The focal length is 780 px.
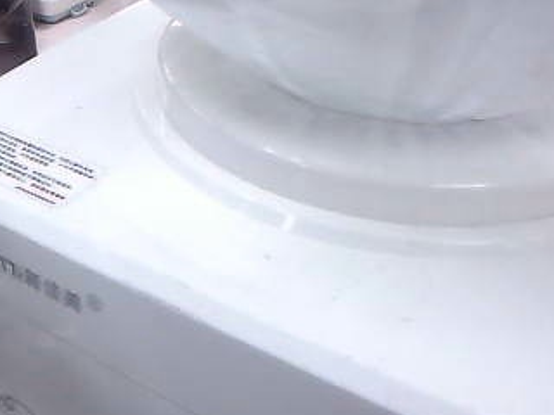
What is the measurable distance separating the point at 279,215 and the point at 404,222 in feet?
0.135

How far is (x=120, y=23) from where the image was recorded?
0.389 meters

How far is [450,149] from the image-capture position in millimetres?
277

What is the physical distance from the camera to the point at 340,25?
0.740ft

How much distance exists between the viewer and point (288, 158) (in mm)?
275

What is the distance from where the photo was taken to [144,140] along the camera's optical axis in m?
0.305

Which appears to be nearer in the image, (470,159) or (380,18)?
(380,18)

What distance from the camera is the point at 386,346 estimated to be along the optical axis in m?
0.230

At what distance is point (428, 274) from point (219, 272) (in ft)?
0.214

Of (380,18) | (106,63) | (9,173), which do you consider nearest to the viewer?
(380,18)

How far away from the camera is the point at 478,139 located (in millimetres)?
281

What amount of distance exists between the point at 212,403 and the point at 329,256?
6.0cm

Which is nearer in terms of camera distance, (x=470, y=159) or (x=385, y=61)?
(x=385, y=61)

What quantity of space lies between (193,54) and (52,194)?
8.9cm

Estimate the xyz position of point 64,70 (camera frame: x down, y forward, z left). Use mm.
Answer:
(-62, 346, 96)

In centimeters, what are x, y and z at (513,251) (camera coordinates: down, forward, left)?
(1.4, 26.6, -7.5)

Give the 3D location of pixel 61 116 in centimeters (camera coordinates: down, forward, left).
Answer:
(-3.7, 31.5, 8.8)

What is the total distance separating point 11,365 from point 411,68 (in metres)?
0.191

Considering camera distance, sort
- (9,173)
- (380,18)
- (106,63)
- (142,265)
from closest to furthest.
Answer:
1. (380,18)
2. (142,265)
3. (9,173)
4. (106,63)

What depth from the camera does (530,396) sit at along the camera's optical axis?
8.66 inches

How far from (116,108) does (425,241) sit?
0.453ft

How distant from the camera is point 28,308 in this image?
281 millimetres
